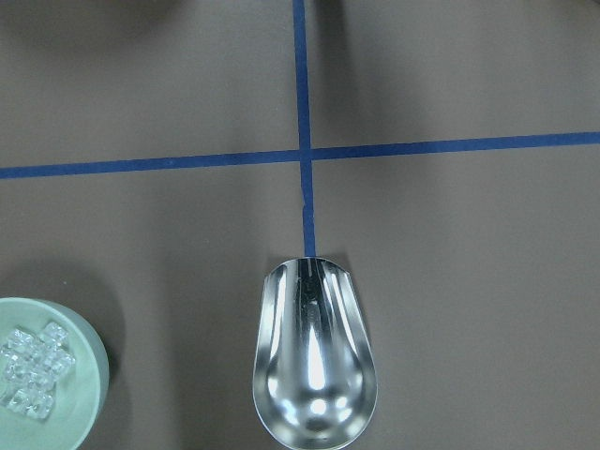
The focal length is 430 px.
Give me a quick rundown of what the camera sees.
A shiny metal scoop lies on a grey surface marked with crossing blue lines. At the lower left, partly out of frame, is a pale green bowl holding clear, ice-like cubes. Dark shadowy patches show along the top edge.
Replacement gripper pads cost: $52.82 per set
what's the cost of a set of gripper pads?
$52.82
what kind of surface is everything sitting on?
A flat grey surface with blue lines
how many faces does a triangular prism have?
Five faces
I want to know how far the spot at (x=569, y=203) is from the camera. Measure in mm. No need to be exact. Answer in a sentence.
The picture puts the spot at (x=569, y=203) at a depth of 371 millimetres.
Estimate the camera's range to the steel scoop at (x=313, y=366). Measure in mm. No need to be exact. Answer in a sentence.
Measured from the camera, the steel scoop at (x=313, y=366) is 350 millimetres away.
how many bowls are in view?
There is one bowl, partly cut off by the frame.
